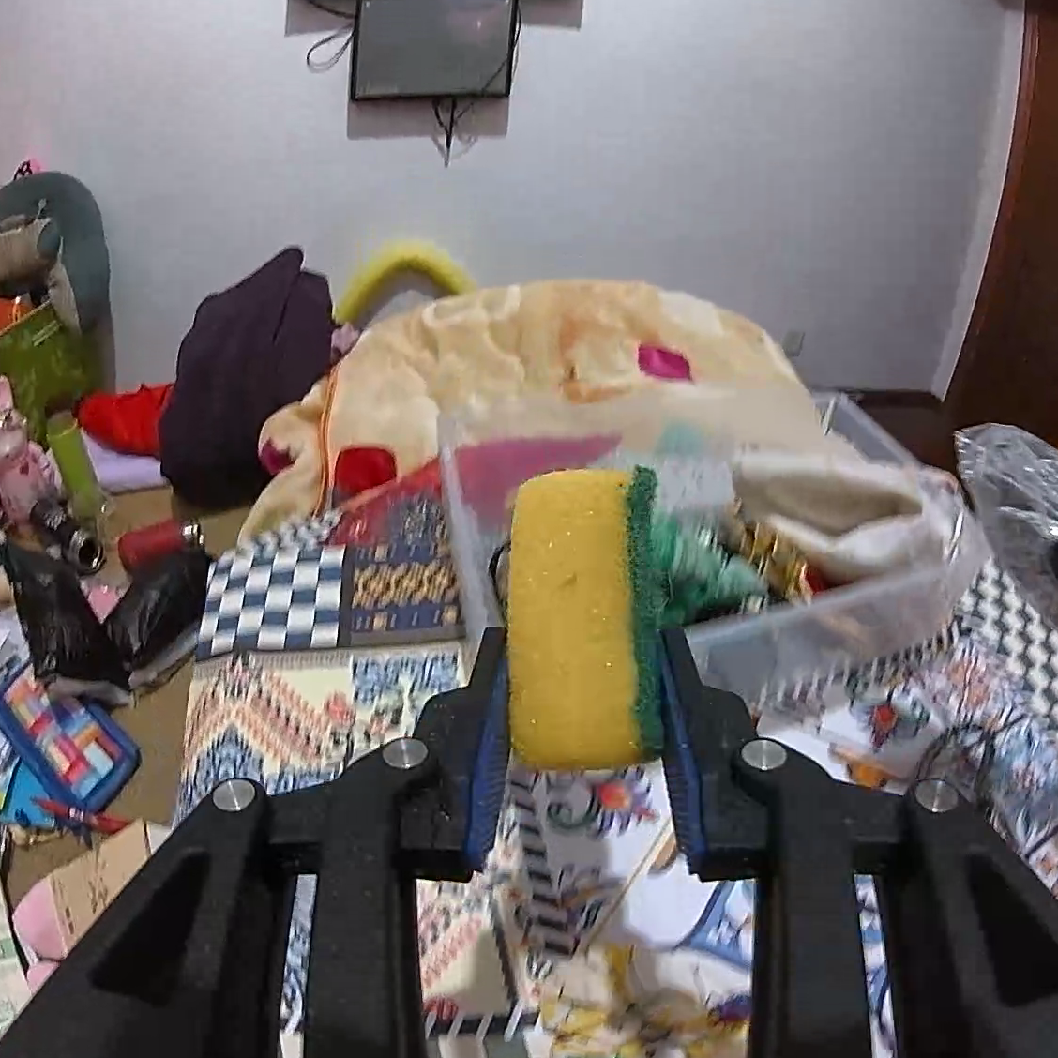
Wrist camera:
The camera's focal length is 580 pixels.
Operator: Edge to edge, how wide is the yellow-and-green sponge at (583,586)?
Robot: 2.8 cm
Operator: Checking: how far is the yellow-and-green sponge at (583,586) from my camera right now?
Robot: 10.9 cm
